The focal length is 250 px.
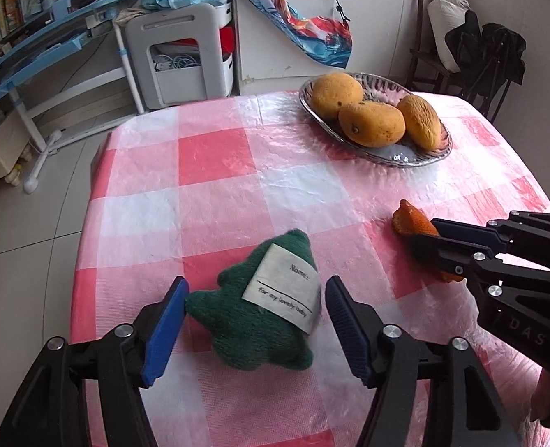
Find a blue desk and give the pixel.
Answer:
[43, 55]

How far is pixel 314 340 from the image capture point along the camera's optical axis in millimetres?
113

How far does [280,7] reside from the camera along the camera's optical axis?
655 millimetres

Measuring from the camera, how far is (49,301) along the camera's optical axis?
1.605 feet

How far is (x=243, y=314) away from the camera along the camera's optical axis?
0.095 m

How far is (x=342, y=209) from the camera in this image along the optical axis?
157mm

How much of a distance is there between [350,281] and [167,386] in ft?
0.355

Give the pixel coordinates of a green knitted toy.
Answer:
(257, 314)

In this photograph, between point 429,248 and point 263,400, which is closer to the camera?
point 263,400

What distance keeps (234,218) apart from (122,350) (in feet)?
0.331

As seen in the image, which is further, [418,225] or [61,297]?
[61,297]

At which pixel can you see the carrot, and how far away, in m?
(411,224), 0.139 m

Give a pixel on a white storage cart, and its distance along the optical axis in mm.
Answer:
(183, 55), 739 mm

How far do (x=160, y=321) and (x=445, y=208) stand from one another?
196 millimetres

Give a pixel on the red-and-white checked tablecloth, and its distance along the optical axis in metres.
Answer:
(216, 154), 0.180 metres

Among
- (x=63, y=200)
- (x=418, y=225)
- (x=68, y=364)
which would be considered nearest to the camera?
(x=68, y=364)

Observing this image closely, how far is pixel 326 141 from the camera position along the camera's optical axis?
193mm

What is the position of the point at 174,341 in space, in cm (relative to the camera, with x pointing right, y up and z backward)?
(-3.9, -4.7, -8.7)

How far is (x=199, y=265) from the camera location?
0.429 feet

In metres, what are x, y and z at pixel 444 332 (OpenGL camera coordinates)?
(0.100, -0.063, -0.113)

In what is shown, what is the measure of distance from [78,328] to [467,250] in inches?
8.62

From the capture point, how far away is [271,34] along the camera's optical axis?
77.5 centimetres
